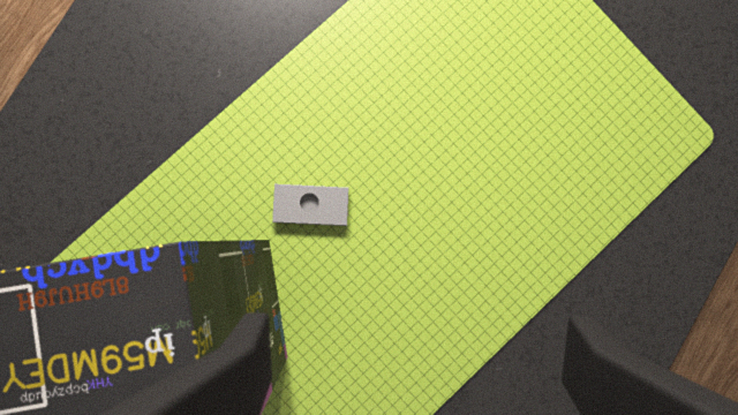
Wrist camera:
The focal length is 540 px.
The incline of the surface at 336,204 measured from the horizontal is 0°.
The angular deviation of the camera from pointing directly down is 4°.
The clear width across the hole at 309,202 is 1.6 cm.
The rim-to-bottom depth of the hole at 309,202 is 0.6 cm.
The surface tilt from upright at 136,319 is 90°.
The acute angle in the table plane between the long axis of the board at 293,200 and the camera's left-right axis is 3°.
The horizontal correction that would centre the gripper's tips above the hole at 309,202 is 7.3 cm.
